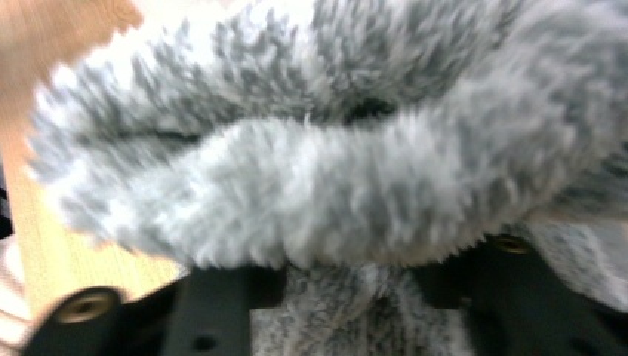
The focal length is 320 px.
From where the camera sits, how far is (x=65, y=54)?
0.243 metres

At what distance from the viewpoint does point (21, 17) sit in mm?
288

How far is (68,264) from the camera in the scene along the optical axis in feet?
0.541

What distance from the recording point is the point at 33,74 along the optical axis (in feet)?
0.783

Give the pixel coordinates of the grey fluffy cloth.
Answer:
(326, 184)

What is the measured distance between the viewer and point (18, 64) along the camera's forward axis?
251 millimetres

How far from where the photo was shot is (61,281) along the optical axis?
16.4 centimetres
